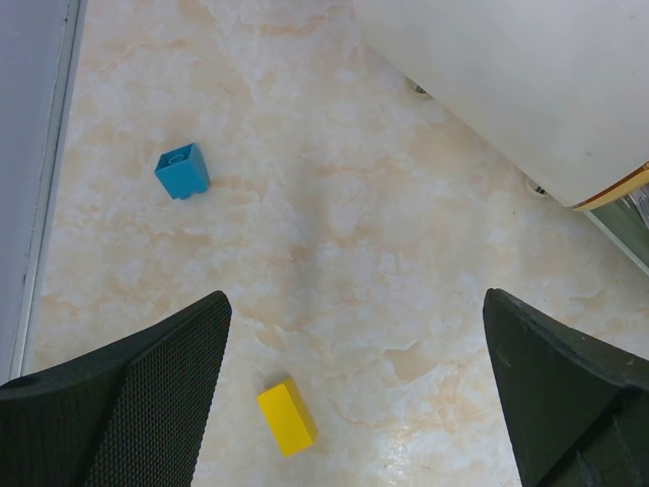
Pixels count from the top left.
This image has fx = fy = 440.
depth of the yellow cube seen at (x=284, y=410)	0.326 metres
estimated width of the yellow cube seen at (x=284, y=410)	0.029 metres
